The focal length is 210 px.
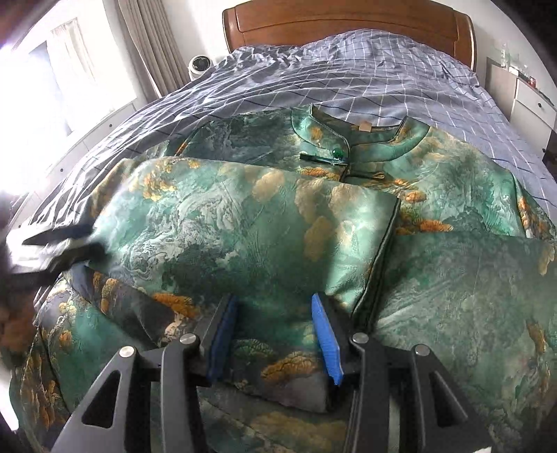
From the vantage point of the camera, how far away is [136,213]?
0.535ft

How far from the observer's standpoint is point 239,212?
13.0cm

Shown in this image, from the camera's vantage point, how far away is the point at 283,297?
0.107 m

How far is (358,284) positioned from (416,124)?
20.3cm

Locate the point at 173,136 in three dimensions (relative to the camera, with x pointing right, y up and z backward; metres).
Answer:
(-0.169, 0.181, -0.310)

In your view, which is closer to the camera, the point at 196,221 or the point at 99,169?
the point at 196,221

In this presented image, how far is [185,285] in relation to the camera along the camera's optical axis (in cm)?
11.6

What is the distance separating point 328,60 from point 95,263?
1144 millimetres

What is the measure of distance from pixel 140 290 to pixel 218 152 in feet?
0.494

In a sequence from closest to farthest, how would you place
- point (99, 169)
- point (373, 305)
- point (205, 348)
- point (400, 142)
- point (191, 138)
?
point (205, 348), point (373, 305), point (400, 142), point (191, 138), point (99, 169)

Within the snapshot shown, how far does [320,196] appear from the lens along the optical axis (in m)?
0.120

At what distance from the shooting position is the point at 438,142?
14.2 cm

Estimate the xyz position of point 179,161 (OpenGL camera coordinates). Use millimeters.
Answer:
(-88, 76, -181)

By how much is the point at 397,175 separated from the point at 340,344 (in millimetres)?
133

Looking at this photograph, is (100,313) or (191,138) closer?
(100,313)

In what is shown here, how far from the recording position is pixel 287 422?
0.214 feet

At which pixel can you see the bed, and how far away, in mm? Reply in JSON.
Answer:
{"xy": [348, 70], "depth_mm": 567}

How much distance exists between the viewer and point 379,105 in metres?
0.275
